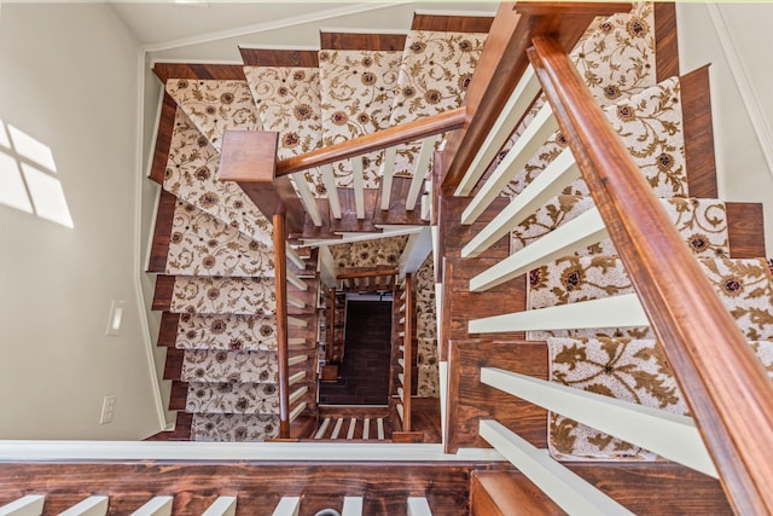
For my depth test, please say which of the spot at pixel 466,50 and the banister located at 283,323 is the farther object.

the spot at pixel 466,50

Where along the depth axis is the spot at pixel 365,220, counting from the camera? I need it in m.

3.31 m

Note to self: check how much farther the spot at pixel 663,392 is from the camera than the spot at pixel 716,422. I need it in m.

0.92 m

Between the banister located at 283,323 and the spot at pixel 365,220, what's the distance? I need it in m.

0.92 m

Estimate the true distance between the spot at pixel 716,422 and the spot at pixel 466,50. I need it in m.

3.58 m

